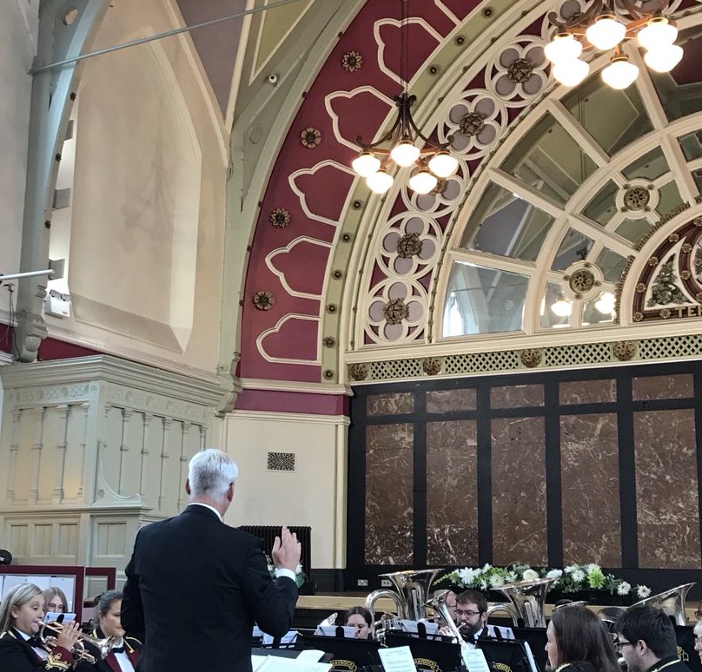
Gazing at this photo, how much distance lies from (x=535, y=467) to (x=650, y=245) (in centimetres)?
278

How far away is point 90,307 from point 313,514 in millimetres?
3702

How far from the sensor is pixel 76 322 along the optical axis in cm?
1110

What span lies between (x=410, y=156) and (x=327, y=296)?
4623 mm

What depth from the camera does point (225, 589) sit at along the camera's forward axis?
3.94 meters

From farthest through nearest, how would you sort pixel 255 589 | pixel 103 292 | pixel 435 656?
pixel 103 292, pixel 435 656, pixel 255 589

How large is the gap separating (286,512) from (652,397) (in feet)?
14.4

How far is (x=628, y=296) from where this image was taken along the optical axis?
480 inches

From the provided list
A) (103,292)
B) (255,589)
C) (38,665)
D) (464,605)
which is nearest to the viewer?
(255,589)

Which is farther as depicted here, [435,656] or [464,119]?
[464,119]

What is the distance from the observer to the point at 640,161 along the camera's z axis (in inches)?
492

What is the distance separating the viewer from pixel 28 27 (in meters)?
10.9

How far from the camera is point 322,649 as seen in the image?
585 centimetres

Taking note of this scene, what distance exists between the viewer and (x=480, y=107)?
13.1 m

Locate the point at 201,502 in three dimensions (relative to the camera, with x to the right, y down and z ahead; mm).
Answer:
(-565, 630, 4091)

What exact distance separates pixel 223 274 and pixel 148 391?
2.91 meters

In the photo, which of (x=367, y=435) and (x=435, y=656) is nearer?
(x=435, y=656)

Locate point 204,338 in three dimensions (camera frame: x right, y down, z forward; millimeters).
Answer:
(-1755, 26, 12939)

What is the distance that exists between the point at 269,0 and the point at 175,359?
14.4 ft

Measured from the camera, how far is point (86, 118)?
1141 centimetres

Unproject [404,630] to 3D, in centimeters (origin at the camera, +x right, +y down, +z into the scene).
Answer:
(32, 178, 656)

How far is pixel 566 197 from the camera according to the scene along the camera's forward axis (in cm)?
1276
